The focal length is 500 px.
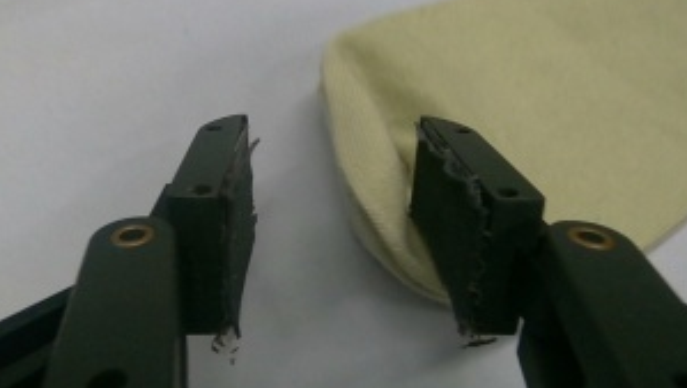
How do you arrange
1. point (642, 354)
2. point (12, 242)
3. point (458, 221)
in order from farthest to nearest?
point (12, 242) > point (458, 221) > point (642, 354)

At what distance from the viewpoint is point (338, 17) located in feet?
0.462

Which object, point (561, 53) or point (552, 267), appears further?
point (561, 53)

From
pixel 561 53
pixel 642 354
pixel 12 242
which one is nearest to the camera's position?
pixel 642 354

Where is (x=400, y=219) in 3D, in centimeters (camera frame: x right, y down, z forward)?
(1.1, 0.5, 9.7)

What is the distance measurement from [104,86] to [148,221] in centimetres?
7.0

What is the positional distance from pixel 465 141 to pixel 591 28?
79 millimetres

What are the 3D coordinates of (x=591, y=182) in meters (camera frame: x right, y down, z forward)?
(0.054, -0.003, 0.114)

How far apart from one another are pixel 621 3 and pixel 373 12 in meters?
0.070

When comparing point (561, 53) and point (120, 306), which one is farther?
point (561, 53)

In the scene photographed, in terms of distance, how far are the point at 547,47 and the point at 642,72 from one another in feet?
0.083

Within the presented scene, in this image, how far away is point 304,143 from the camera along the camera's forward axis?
124mm

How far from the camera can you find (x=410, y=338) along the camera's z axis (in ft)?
0.354

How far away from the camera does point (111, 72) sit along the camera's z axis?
12.6cm

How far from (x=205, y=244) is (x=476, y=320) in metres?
0.044

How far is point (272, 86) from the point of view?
13.0 cm

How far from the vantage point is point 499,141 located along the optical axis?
0.113 m

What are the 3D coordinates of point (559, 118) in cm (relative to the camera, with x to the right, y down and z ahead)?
(5.1, -1.8, 12.1)

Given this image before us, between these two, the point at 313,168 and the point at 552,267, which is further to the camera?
the point at 313,168

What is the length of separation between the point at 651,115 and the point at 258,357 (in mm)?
111

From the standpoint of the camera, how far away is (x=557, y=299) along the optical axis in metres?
0.067

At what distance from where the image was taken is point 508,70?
0.129 meters

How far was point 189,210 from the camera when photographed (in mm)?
72
